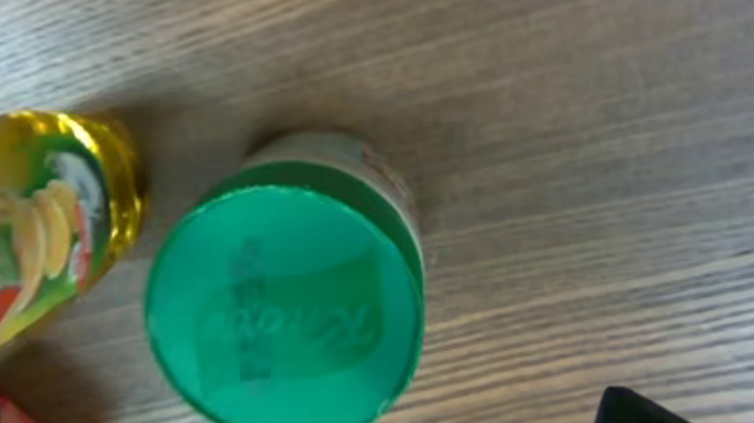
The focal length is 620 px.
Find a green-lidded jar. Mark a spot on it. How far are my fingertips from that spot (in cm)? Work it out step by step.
Where the fingertips would meet: pixel (293, 416), depth ≈ 9.5 cm
Green-lidded jar: pixel (286, 279), depth ≈ 13.0 cm
Ahead = object depth − fingertip depth = 13.0 − 9.5 = 3.5 cm
Right of the fingertips ≈ -0.2 cm
Down from the fingertips ≈ -1.6 cm
Total distance = √(ahead² + right² + down²) = √(3.5² + (-0.2)² + (-1.6)²) = 3.9 cm
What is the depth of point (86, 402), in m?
0.26
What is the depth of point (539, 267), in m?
0.21
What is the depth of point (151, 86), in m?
0.22
